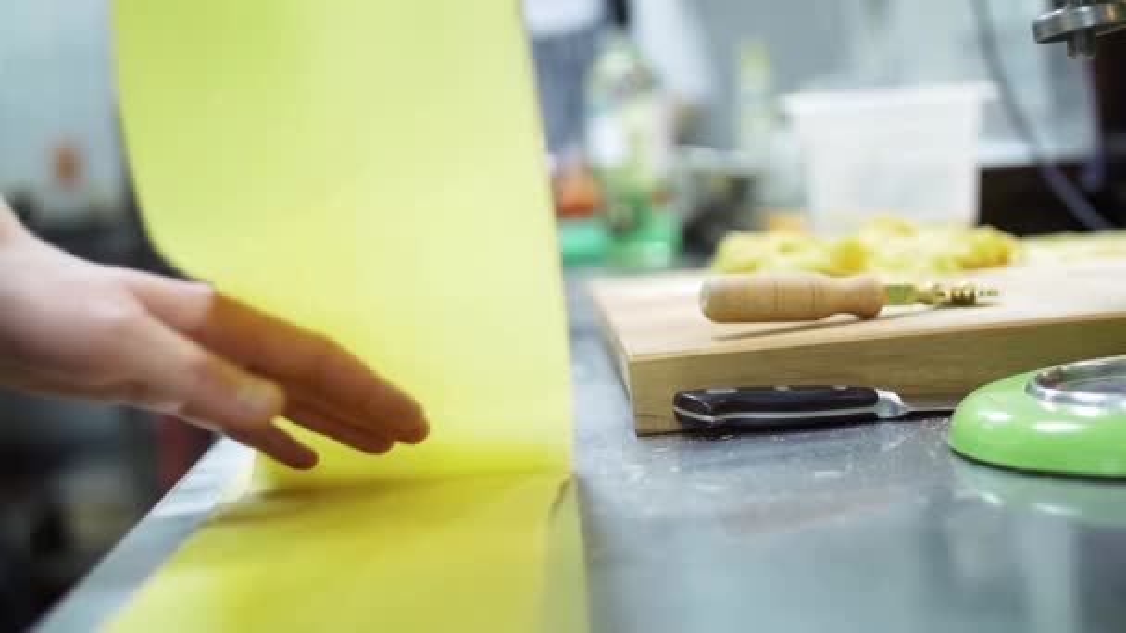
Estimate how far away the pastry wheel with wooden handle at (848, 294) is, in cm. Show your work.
Opposite edges: (699, 294), (997, 294)
True span ≈ 18.6 cm
Span in the image = 997 − 699 = 298 px
Focal length ≈ 1240 px
Distance = focal length × true span ÷ span in the image = 1240 × 18.6 ÷ 298 = 77.4 cm
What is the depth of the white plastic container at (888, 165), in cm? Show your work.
Opposite edges: (781, 99), (991, 98)
True span ≈ 24.6 cm
Span in the image = √((991 − 781)² + (99 − 98)²) = 210 px
Distance = focal length × true span ÷ span in the image = 1240 × 24.6 ÷ 210 = 145.3 cm
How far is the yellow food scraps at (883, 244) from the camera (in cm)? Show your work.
Opposite edges: (716, 248), (1018, 248)
True span ≈ 25.2 cm
Span in the image = 1018 − 716 = 302 px
Distance = focal length × true span ÷ span in the image = 1240 × 25.2 ÷ 302 = 103.5 cm
